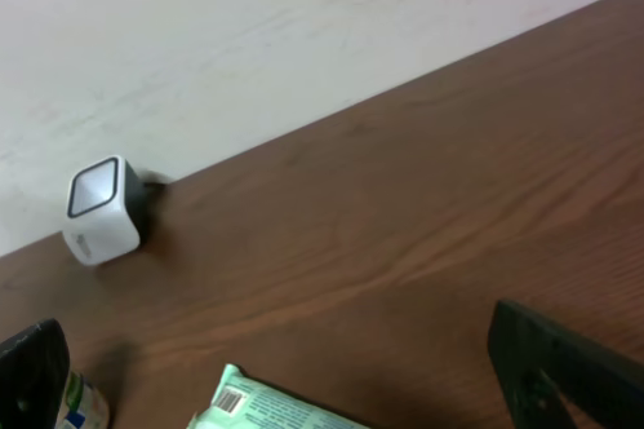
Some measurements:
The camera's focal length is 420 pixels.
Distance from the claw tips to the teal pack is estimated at 0.18m.
